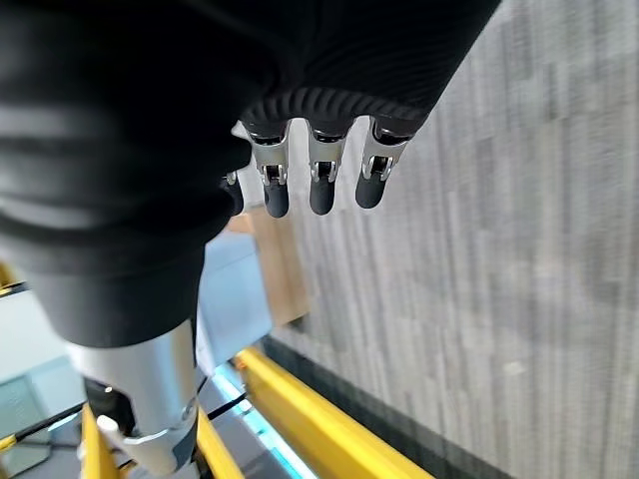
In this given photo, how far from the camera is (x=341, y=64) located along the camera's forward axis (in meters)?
0.065

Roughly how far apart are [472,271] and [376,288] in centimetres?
26.1

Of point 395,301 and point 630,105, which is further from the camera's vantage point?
point 395,301

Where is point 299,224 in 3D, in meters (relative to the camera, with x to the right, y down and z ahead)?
(-0.017, -0.097, 0.996)

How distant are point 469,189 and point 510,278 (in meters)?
0.170

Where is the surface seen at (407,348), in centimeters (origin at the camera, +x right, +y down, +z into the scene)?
(26.1, 23.7, 79.6)

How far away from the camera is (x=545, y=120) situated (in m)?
0.428

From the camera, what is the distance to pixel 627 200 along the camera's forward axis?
39.3cm

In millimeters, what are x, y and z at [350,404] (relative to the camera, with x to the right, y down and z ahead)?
(163, 528, 1111)

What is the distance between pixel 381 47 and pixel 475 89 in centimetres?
52.6

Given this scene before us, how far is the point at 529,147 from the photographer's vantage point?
0.455 metres

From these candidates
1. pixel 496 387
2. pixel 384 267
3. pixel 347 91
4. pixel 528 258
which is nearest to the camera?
pixel 347 91

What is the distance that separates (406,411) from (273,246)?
61.0 cm

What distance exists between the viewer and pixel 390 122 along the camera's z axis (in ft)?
0.348

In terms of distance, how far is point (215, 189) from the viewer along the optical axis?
61 millimetres

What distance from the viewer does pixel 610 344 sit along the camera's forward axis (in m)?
0.459

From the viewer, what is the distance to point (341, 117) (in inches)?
3.35

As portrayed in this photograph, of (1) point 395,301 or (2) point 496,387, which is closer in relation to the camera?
(2) point 496,387

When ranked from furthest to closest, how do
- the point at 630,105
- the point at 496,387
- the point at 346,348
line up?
the point at 346,348
the point at 496,387
the point at 630,105

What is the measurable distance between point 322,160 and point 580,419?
2.189ft

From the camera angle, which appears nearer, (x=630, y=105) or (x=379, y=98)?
(x=379, y=98)

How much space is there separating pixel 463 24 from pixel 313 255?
36.64 inches

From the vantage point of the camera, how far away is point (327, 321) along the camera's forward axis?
1.044 meters
